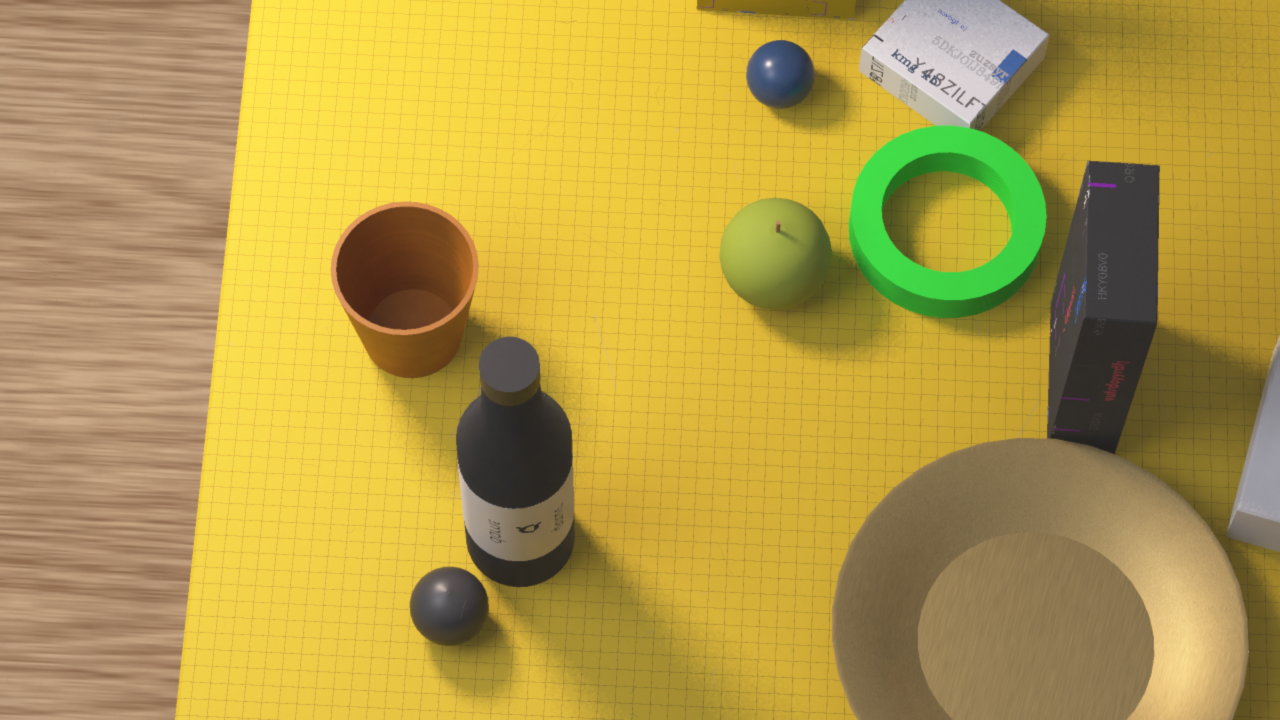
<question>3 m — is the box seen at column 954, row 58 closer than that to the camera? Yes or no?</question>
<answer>yes</answer>
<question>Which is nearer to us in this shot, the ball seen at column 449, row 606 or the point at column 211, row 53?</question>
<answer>the ball seen at column 449, row 606</answer>
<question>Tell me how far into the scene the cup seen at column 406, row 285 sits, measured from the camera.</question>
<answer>2.04 m</answer>
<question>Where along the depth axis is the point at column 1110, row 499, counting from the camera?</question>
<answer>1.98 m</answer>
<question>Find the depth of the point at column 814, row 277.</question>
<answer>2.00 m</answer>
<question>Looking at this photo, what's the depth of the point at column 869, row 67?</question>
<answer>2.09 m</answer>
